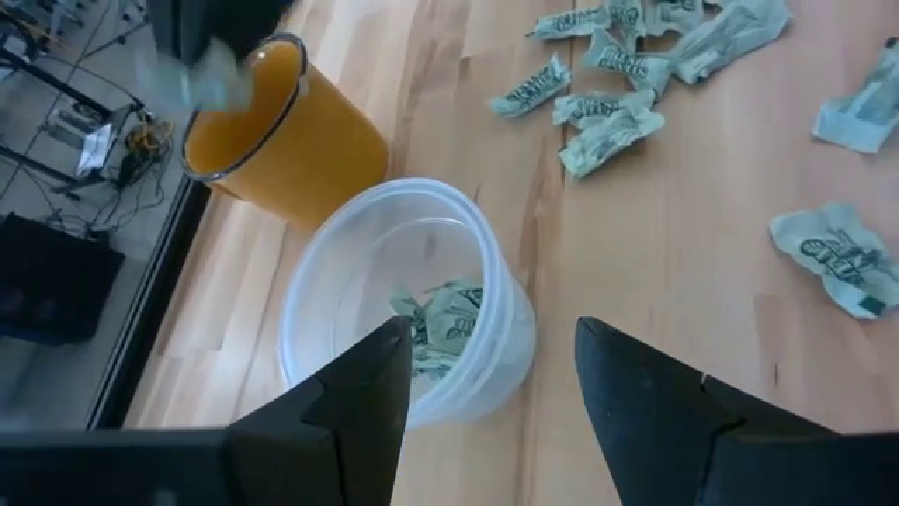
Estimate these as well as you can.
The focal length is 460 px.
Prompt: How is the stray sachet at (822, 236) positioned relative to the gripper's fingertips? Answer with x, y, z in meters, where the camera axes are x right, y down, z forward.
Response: (0.143, -0.027, 0.077)

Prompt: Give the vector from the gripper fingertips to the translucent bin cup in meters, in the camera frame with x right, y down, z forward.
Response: (-0.032, -0.028, 0.110)

